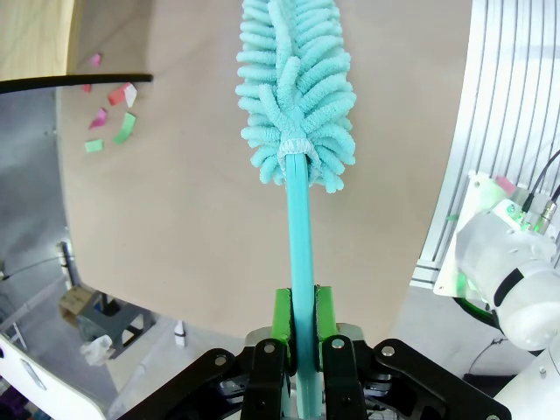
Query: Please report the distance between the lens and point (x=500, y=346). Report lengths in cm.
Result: About 140 centimetres from the camera.
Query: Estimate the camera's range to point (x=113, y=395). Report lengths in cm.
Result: Around 247 centimetres.
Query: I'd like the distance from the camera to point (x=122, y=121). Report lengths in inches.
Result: About 16 inches.
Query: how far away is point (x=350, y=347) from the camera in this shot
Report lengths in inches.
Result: About 4 inches.
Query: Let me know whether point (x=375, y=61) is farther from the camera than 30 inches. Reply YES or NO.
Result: NO
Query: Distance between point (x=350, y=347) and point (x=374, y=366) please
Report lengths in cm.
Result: That's roughly 1 centimetre.
